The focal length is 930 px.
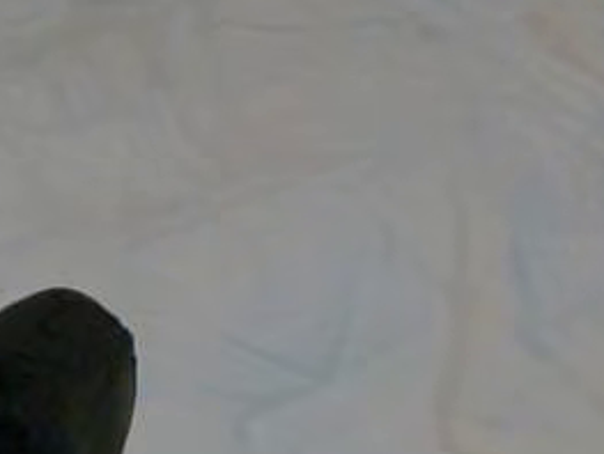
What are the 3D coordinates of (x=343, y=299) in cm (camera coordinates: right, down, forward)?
(1.6, 2.8, 35.2)

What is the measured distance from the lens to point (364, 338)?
1.095 ft

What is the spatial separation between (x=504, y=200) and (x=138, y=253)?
0.504 feet

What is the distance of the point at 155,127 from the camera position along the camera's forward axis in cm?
47.2

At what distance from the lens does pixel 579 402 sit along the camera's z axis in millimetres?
295

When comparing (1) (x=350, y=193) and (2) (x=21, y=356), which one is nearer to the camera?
(2) (x=21, y=356)

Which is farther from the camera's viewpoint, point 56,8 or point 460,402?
point 56,8

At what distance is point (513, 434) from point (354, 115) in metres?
0.20

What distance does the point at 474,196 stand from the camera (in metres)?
0.39

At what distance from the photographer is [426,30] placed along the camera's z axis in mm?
506

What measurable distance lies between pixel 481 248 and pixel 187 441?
13.5cm

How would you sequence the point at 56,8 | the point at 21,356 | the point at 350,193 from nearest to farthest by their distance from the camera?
the point at 21,356
the point at 350,193
the point at 56,8

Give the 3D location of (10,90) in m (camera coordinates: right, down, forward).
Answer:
(-0.159, -0.074, 0.524)

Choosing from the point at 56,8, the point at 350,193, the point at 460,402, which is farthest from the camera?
the point at 56,8

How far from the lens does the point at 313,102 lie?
0.47m

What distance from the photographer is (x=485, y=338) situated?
324 millimetres

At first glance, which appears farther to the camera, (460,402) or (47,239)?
(47,239)

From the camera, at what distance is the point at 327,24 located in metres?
0.53

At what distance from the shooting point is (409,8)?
0.53 metres

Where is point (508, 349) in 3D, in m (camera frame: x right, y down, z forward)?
(0.071, 0.043, 0.318)

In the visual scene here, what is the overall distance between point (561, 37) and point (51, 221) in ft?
0.88

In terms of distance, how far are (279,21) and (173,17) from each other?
2.71 inches

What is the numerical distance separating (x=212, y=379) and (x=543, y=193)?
6.15 inches
